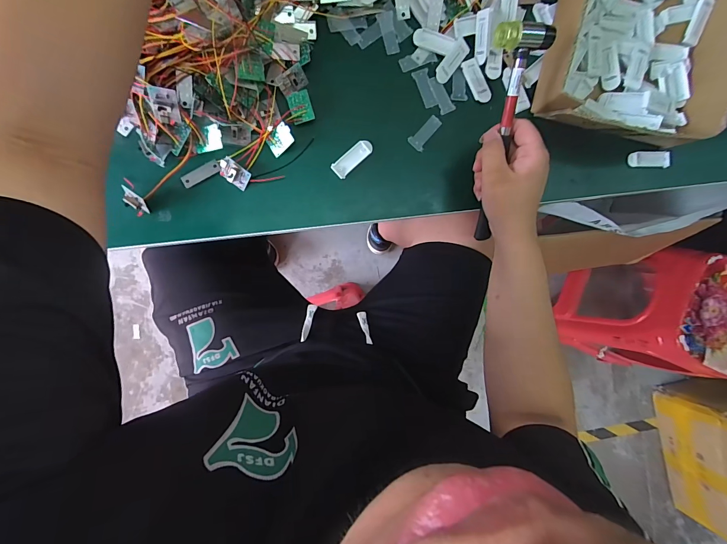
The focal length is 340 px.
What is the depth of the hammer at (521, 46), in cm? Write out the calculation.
Edge pixels: (545, 23), (475, 238)
Physical size across the line of sight ~ 26.0 cm
Size in the image = sqrt((545 - 475)**2 + (238 - 23)**2) = 226 px
Depth = focal length * physical size / size in the image = 340 * 26.0 / 226 = 39.1 cm
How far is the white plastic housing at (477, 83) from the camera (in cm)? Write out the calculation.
Edge pixels: (466, 60), (486, 102)
Physical size across the line of sight ~ 6.1 cm
Size in the image = sqrt((486 - 466)**2 + (102 - 60)**2) = 47 px
Depth = focal length * physical size / size in the image = 340 * 6.1 / 47 = 44.1 cm
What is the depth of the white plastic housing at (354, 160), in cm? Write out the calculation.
Edge pixels: (335, 174), (369, 142)
Physical size across the line of sight ~ 5.9 cm
Size in the image = sqrt((369 - 335)**2 + (174 - 142)**2) = 47 px
Depth = focal length * physical size / size in the image = 340 * 5.9 / 47 = 42.7 cm
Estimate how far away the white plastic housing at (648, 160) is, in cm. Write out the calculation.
Edge pixels: (626, 159), (670, 159)
Physical size across the line of sight ~ 6.0 cm
Size in the image = 670 - 626 = 44 px
Depth = focal length * physical size / size in the image = 340 * 6.0 / 44 = 46.4 cm
